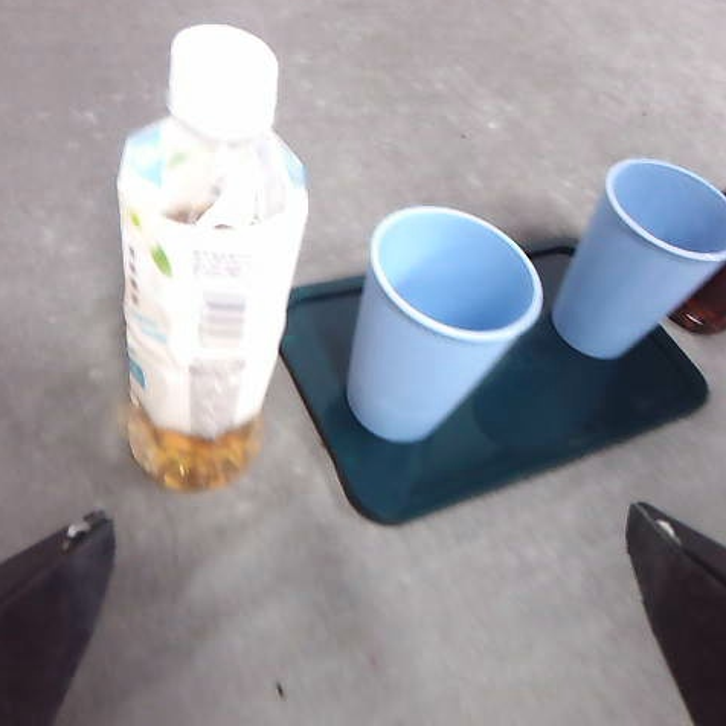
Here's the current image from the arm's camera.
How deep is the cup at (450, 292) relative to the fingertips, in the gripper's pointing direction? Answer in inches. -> About 10.1 inches.
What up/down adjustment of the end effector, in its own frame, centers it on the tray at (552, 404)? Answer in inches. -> 4.2 inches down.
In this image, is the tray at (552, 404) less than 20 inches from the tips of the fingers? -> Yes.
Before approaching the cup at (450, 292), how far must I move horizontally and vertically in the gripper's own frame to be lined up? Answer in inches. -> 1.6 inches right, 1.0 inches down.
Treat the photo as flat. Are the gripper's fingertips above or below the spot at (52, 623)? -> Above.
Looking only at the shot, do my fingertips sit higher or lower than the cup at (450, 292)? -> Lower.
